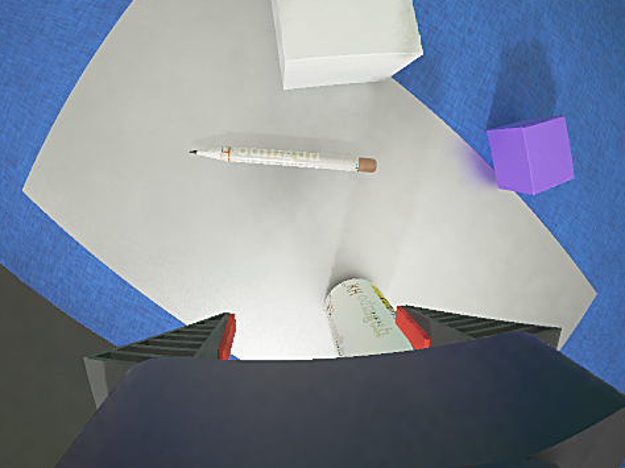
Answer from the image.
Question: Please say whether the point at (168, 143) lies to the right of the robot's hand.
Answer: No.

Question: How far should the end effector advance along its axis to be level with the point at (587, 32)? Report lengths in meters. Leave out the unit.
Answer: 0.136

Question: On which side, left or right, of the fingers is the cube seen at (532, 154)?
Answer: right

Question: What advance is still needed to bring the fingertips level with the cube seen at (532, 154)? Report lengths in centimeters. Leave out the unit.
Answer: 9.1

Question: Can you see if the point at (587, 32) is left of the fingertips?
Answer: No.

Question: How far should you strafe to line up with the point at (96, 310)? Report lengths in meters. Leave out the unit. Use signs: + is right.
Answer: -0.190

